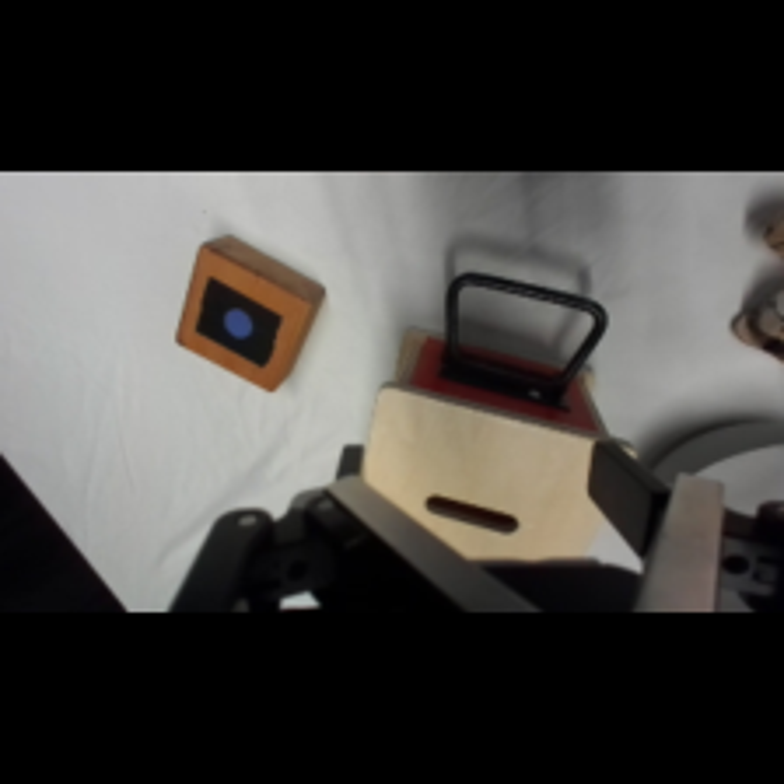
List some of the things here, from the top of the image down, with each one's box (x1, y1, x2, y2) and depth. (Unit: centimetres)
1. orange wooden block: [178, 238, 326, 392]; 32.1 cm
2. light wooden box: [364, 329, 609, 564]; 26.2 cm
3. white round object: [654, 424, 784, 497]; 30.7 cm

